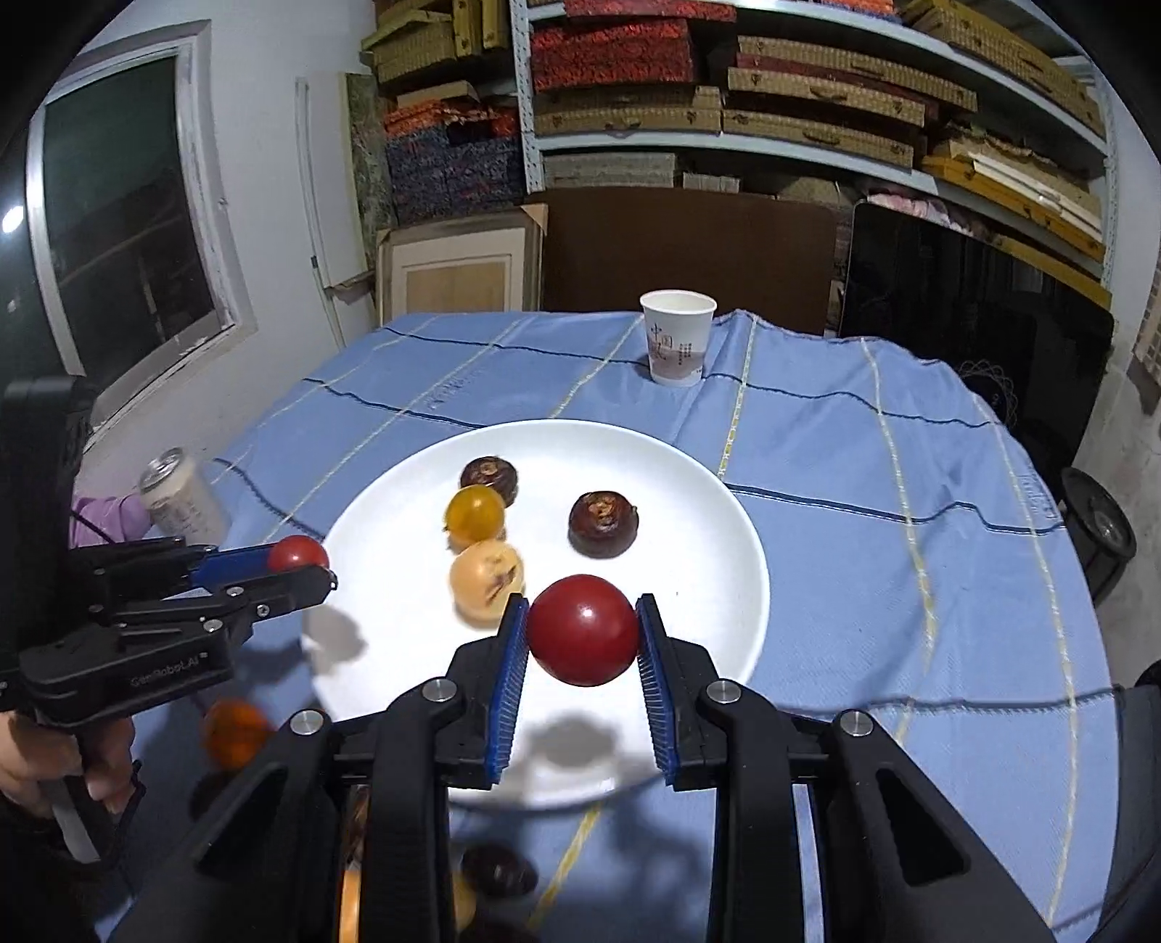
viewer distance to the red tomato at pixel (x=582, y=623): 10.6 centimetres
the red tomato at pixel (x=582, y=623) aperture needed: 2.8 centimetres
